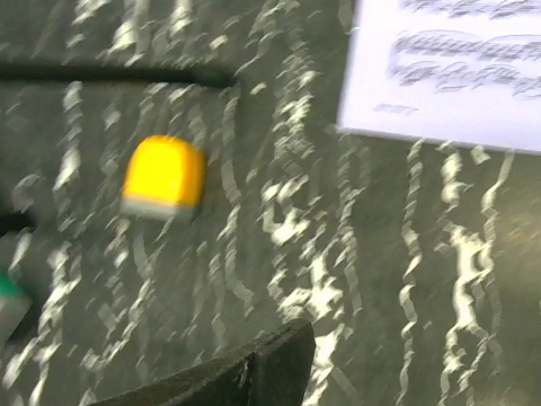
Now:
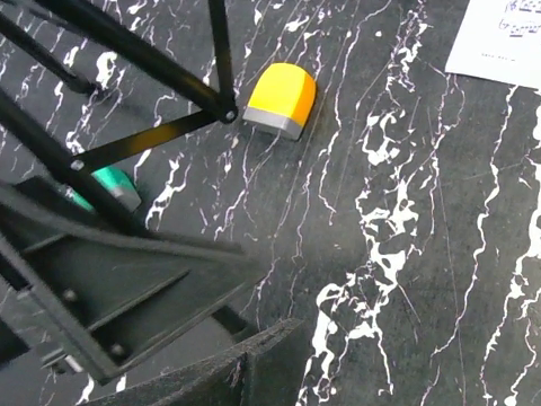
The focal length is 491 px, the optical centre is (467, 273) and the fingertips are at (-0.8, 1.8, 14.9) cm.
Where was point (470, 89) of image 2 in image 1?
[372, 146]
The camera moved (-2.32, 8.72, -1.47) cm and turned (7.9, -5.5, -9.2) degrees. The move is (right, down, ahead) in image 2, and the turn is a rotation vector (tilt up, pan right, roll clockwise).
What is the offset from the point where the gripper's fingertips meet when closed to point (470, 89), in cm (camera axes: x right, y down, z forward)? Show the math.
Match in image 1: (372, 146)
Lens distortion: small
Without the rotation = (372, 146) rotated by (-7.9, 5.5, 9.2) degrees = (437, 208)
Disparity in y = 208 - 89 = 119 px
Pixels from centre = 208 - 273 = -65 px
Depth = (focal length · move down - pixels from centre · move ahead) / disparity = (491 · 8.72 - (-65) · (-1.47)) / 119 = (4281.52 - 95.55) / 119 = 4185.97 / 119 = 35.2 cm
Right of the camera = (x - centre x) · depth / focal length = (470 - 467) · 35.2 / 491 = 0.2 cm
Down from the camera = (y - centre y) · depth / focal length = (89 - 273) · 35.2 / 491 = -13.2 cm
Offset = (right, down, depth) - fingertips = (0.2, -13.2, 35.2) - (-0.8, 1.8, 14.9) = (1.0, -15.0, 20.3) cm
Between the fingers? no
